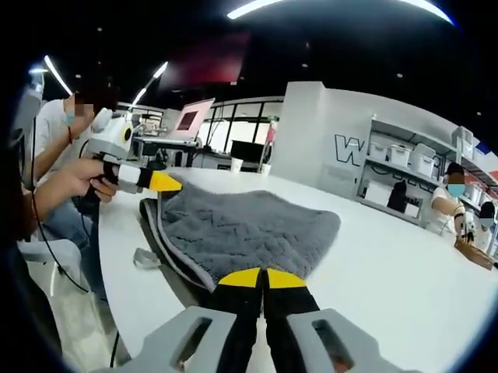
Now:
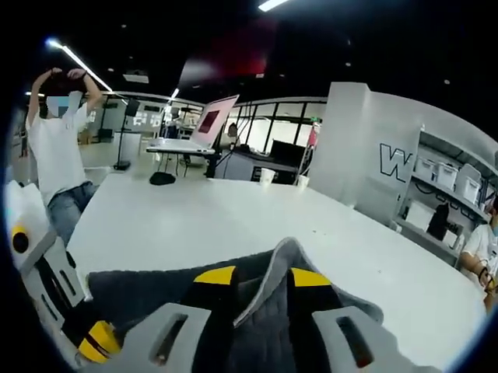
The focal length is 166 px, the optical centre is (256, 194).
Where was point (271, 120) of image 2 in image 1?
[229, 122]
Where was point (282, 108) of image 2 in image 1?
[240, 109]
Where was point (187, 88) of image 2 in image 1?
[166, 92]
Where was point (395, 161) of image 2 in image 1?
[350, 149]
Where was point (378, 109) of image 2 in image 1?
[332, 103]
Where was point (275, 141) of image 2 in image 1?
[234, 141]
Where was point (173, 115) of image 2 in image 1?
[134, 122]
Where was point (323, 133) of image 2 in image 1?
[280, 129]
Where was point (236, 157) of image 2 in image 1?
[200, 157]
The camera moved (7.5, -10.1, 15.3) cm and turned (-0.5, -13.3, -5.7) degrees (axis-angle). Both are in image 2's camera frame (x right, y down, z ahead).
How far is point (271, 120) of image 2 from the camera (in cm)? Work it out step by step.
Match in image 1: (229, 122)
Lens distortion: too large to triangulate
Depth ≈ 438.2 cm
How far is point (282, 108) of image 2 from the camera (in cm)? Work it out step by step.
Match in image 1: (240, 109)
Lens distortion: too large to triangulate
Depth ≈ 404.0 cm
